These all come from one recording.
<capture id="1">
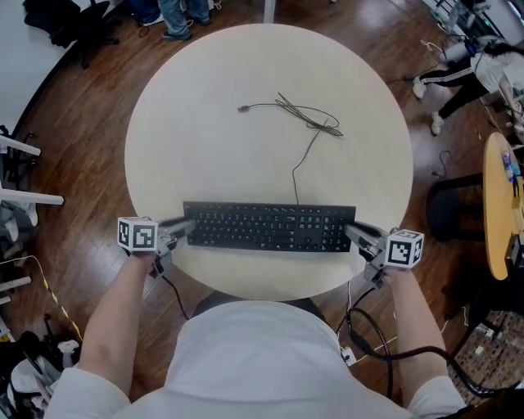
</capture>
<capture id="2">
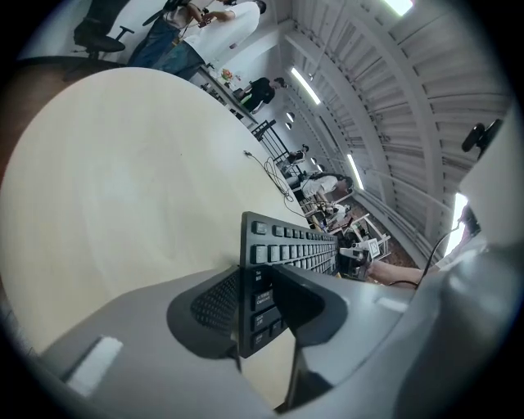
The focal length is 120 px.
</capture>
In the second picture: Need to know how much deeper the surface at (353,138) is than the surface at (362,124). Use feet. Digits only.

3.2

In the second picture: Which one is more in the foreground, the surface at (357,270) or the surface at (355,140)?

surface at (357,270)

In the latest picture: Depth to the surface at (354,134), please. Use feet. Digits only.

8.5

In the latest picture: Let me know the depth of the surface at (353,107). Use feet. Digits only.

5.5

